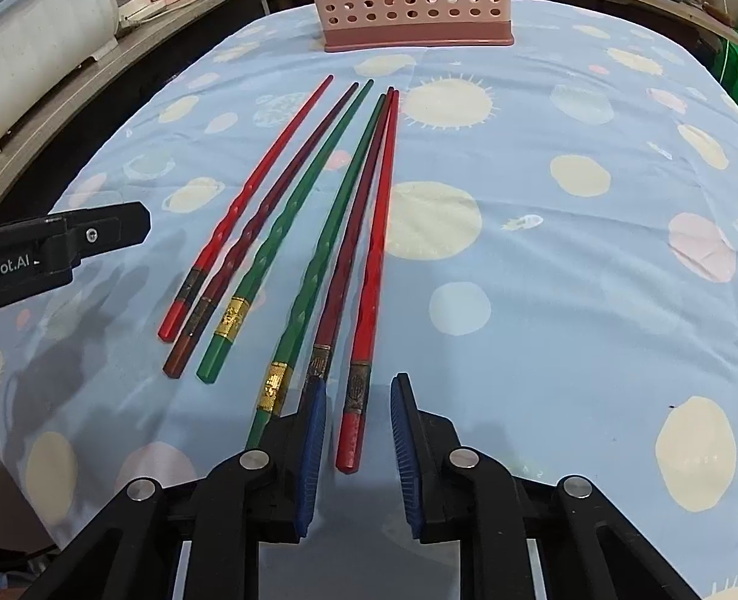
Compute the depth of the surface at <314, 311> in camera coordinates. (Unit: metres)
0.156 m
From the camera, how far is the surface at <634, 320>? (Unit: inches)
5.0 in
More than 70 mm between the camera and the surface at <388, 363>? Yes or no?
Yes
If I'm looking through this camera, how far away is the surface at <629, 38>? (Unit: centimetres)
28.7 cm
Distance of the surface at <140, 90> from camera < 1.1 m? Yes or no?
Yes
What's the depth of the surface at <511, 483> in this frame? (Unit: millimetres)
68 mm
